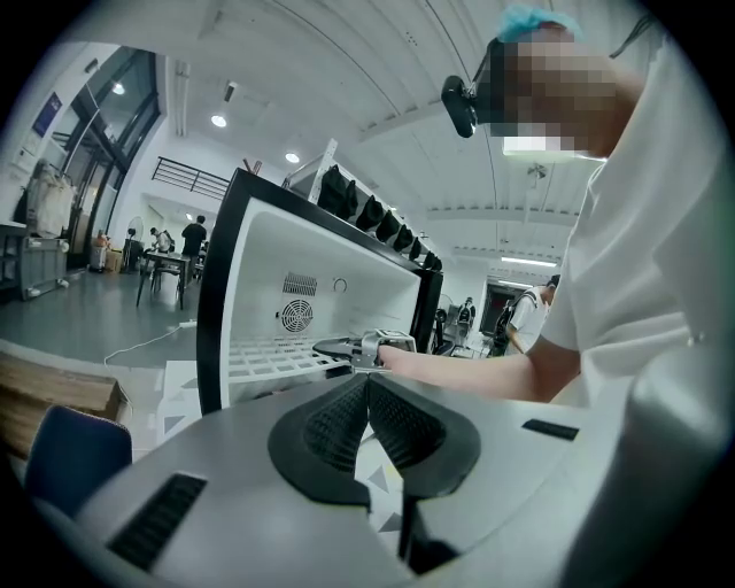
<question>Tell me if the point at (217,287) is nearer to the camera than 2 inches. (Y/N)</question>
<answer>N</answer>
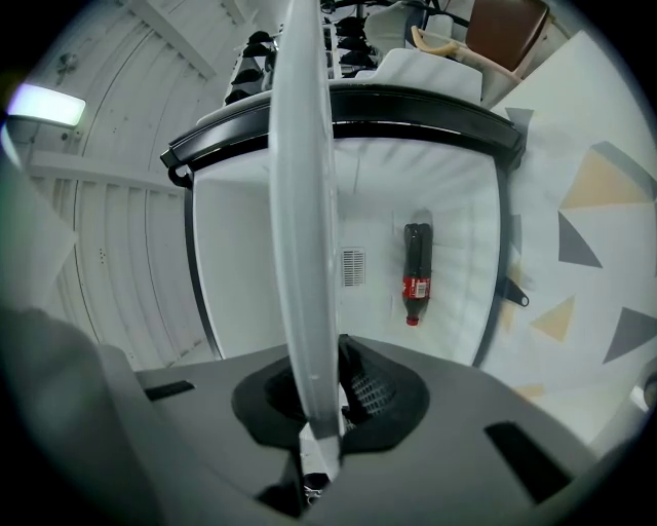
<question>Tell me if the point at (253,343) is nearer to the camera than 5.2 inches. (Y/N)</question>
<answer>N</answer>
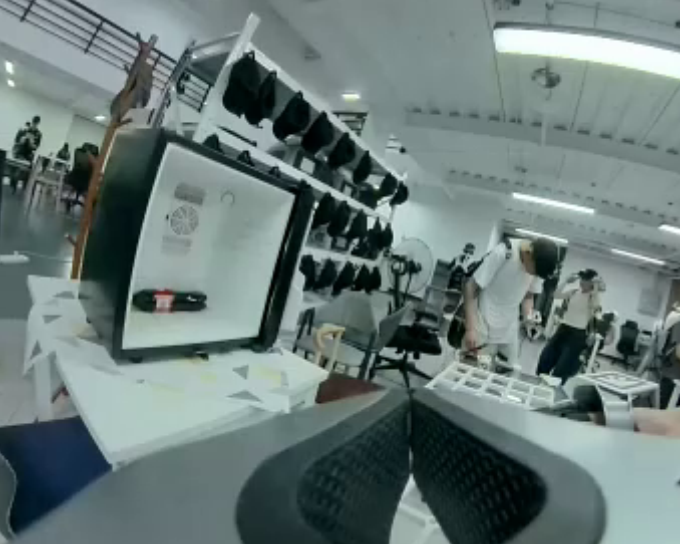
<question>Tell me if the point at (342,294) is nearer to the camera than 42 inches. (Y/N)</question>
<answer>N</answer>
